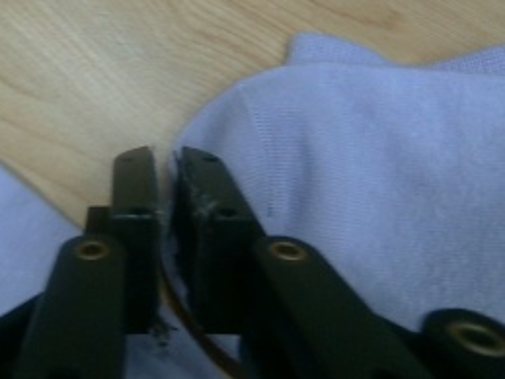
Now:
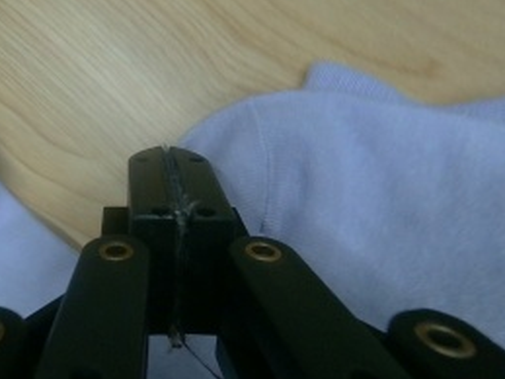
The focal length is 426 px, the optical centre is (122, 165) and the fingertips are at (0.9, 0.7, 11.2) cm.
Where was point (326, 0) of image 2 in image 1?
out of view
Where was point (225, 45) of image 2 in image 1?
out of view
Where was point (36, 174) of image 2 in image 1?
out of view
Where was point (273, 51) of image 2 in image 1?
[239, 1]
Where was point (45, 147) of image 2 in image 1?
[3, 89]
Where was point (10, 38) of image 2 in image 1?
out of view
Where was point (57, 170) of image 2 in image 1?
[14, 112]
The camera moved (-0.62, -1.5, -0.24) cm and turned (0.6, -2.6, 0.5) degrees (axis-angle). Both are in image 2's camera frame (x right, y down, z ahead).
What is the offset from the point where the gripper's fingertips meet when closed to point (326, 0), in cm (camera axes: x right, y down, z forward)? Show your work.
Match in image 1: out of view, so can't triangulate
Depth ≈ 14.2 cm
Right of the camera = (x - centre x) · depth / focal length = (326 - 122) · 14.2 / 426 = 6.8 cm
Down from the camera = (y - centre y) · depth / focal length = (0 - 165) · 14.2 / 426 = -5.5 cm
Offset = (right, down, depth) - fingertips = (6.8, -5.5, 14.2) - (0.9, 0.7, 11.2) = (5.9, -6.2, 3.0) cm
Between the fingers? no
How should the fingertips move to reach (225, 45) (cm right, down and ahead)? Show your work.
Match in image 1: out of view, so can't triangulate
Depth ≈ 13.7 cm
Right of the camera = (x - centre x) · depth / focal length = (225 - 122) · 13.7 / 426 = 3.3 cm
Down from the camera = (y - centre y) · depth / focal length = (45 - 165) · 13.7 / 426 = -3.9 cm
Offset = (right, down, depth) - fingertips = (3.3, -3.9, 13.7) - (0.9, 0.7, 11.2) = (2.4, -4.6, 2.5) cm
Between the fingers? no
